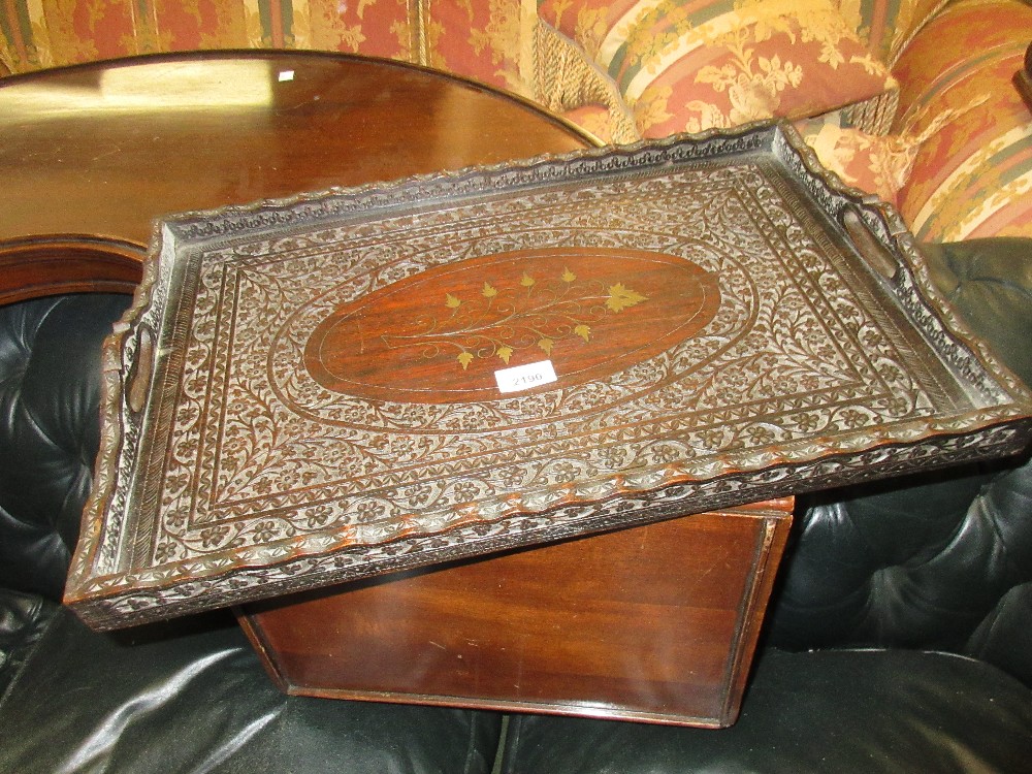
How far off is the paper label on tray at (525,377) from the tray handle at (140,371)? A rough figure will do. ~0.24 metres.
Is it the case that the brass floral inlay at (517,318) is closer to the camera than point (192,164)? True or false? True.
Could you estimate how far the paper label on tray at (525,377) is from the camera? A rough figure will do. ~0.64 metres.
